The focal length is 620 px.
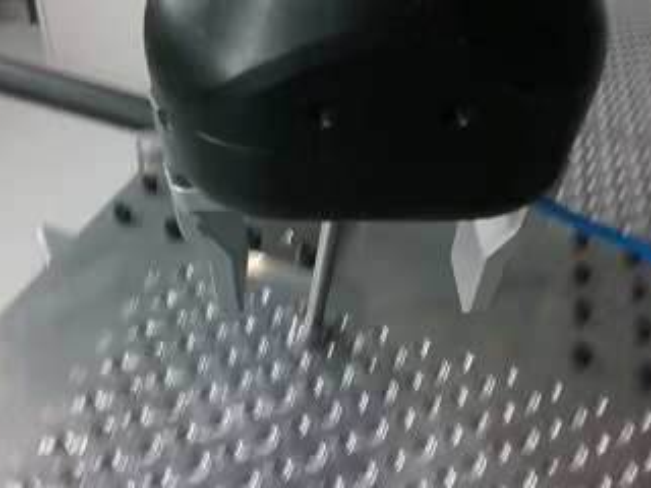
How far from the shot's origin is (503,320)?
1.018 feet

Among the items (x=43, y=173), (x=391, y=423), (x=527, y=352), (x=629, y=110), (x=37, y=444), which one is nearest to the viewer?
(x=37, y=444)

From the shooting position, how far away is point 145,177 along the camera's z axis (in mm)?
356

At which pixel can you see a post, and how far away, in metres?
(322, 275), 0.259 metres

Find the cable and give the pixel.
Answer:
(631, 242)

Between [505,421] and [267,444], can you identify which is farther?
[505,421]

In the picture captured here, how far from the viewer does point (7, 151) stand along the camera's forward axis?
1485mm

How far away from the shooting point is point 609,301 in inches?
13.01

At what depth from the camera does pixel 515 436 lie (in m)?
0.261

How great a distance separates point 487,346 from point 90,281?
7.55 inches

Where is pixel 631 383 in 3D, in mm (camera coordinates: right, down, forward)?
(141, 65, 291)

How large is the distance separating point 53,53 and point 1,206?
24.56 inches

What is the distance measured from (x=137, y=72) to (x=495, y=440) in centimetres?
167.4

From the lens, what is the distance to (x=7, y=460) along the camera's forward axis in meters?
0.222

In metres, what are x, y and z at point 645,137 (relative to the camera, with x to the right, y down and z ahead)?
(0.237, -0.079, 0.471)

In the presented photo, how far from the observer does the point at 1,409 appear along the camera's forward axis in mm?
237

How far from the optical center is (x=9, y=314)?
0.271 metres

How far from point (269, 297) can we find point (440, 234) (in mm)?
111
